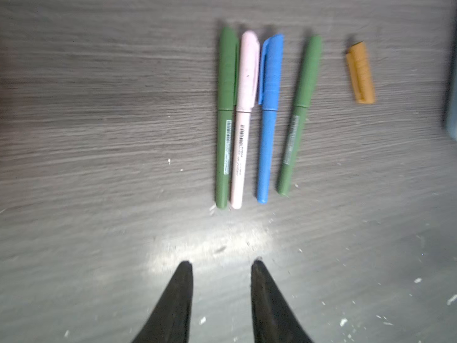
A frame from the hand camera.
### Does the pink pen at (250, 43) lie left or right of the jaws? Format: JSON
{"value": "right"}

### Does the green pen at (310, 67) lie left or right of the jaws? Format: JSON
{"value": "right"}

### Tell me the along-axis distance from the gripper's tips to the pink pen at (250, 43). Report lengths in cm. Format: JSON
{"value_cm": 12}

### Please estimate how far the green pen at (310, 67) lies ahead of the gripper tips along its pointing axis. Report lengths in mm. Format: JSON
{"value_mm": 136}

